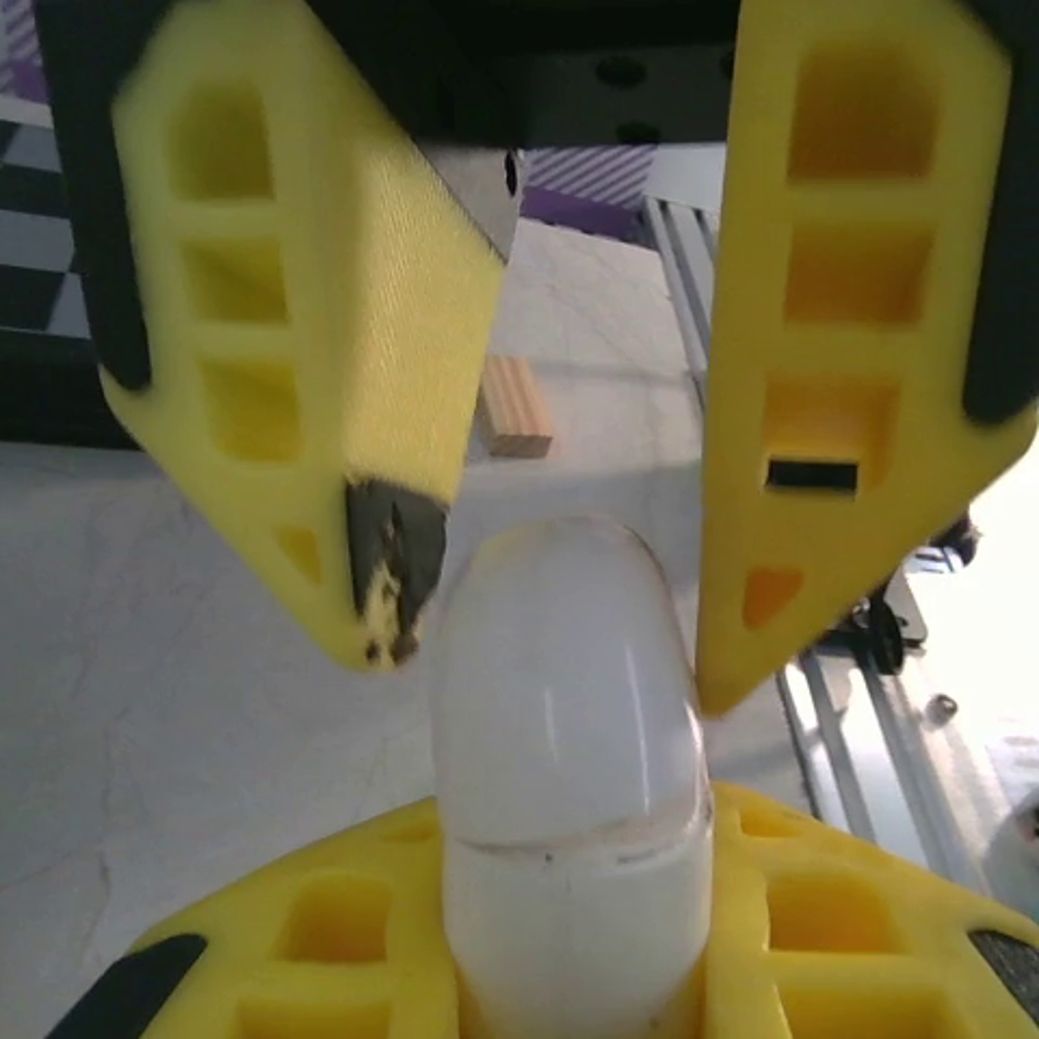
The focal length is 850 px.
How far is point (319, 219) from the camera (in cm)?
7.2
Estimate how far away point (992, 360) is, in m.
0.063
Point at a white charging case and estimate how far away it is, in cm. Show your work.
Position in the image: (563, 737)
Edge pixels: (435, 788), (707, 769)
Size in pixels = √((707 - 435)² + (788 - 769)²) = 273 px
True size ≈ 2.0 cm
Depth = focal length × true size / size in pixels = 850 × 2.0 / 273 = 6.2 cm
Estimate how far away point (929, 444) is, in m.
0.066
